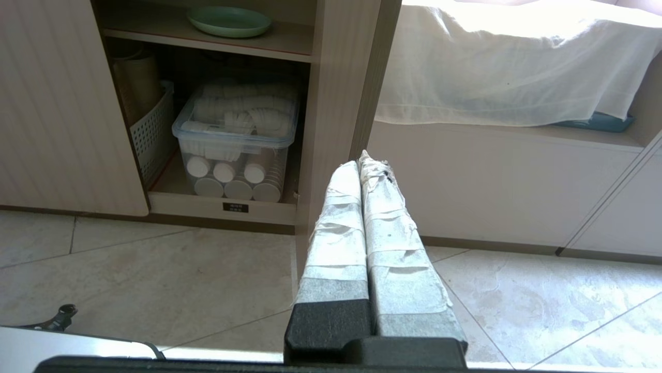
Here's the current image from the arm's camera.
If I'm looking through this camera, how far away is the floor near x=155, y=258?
Its depth is about 86.9 centimeters.

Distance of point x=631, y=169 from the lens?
88.6 centimeters, roughly.

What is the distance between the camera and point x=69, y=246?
85.7 centimeters, roughly.

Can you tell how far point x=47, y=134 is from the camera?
Point x=47, y=134 sits about 73.7 centimeters away.

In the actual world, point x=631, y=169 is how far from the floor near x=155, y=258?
Best guess: 128.5 centimeters.

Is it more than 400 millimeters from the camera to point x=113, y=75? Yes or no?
yes

